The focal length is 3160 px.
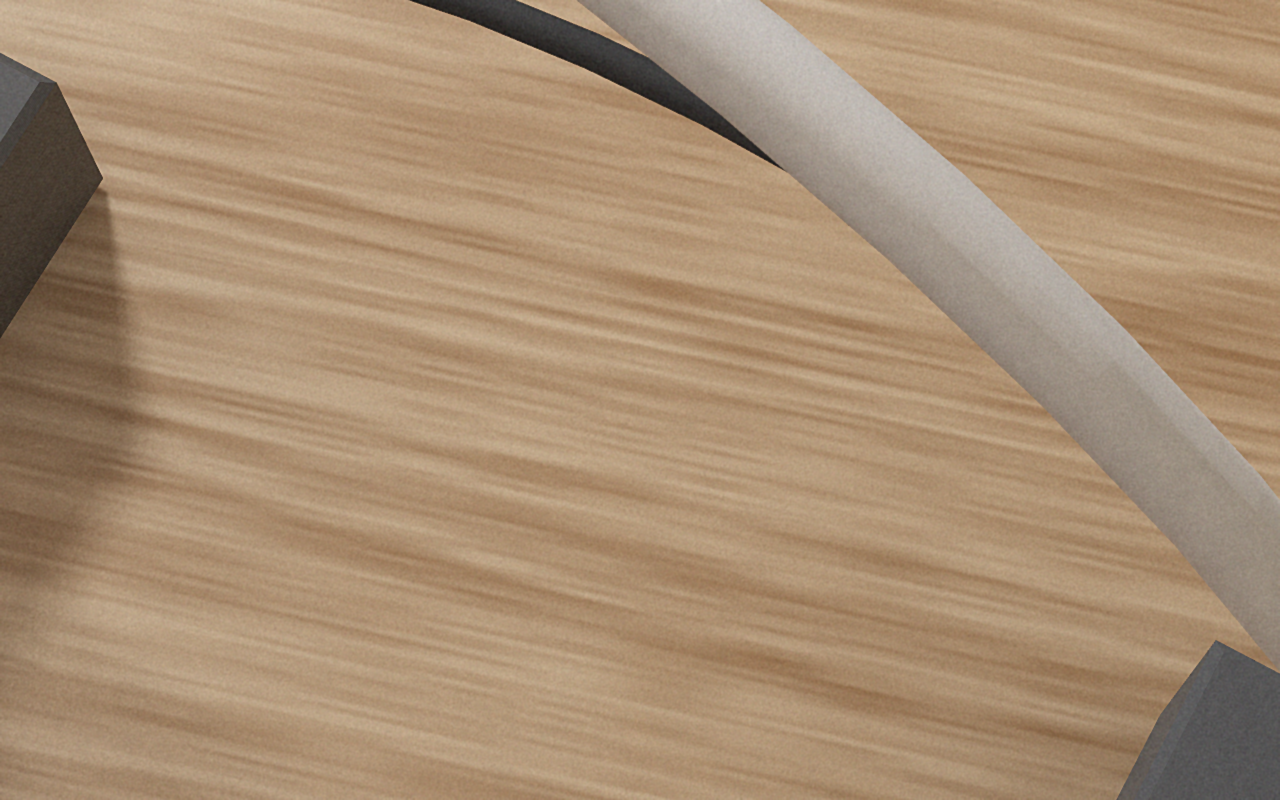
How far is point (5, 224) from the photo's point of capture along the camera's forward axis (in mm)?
584

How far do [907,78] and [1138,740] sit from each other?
0.455 feet

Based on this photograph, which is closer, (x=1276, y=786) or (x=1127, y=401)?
(x=1127, y=401)

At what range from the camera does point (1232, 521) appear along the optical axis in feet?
1.113

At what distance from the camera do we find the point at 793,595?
59.6 cm

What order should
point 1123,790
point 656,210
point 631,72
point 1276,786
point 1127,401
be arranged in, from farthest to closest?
1. point 656,210
2. point 1123,790
3. point 1276,786
4. point 631,72
5. point 1127,401

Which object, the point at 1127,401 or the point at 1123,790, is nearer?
the point at 1127,401

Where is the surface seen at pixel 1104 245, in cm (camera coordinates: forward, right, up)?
(61.5, 9.1, 3.0)

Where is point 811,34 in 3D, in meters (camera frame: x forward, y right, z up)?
(0.629, 0.034, 0.073)

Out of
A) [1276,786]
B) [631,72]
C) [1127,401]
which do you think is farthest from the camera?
[1276,786]

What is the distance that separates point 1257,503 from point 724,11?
0.257 feet

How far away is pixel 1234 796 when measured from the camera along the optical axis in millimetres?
516

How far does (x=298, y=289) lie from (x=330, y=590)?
0.061 meters

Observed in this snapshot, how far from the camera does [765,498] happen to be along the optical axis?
23.67 inches

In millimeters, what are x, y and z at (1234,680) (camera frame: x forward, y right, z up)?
(521, 98, -46)

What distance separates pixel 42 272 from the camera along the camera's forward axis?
614 mm

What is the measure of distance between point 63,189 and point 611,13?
28.8cm

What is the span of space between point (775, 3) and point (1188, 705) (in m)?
0.181

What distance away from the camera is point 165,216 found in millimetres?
619

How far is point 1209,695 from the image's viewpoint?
0.520 m

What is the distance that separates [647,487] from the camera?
0.602 meters

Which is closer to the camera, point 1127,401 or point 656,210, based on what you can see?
point 1127,401

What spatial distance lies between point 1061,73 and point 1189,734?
0.161 metres
